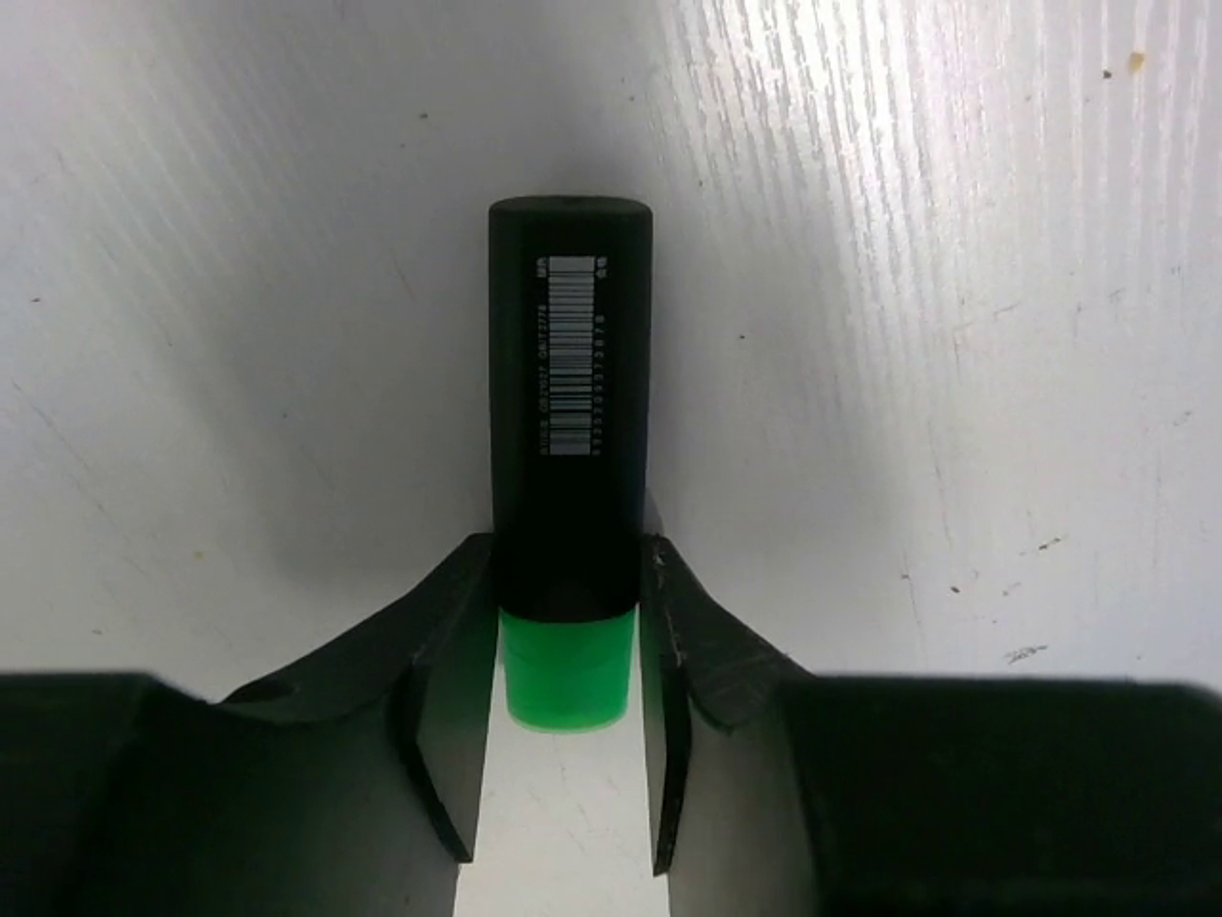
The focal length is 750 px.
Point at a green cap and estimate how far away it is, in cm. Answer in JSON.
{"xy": [566, 669], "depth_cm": 14.2}
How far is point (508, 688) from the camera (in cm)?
15.1
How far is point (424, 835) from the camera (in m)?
0.084
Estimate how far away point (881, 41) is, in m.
0.102
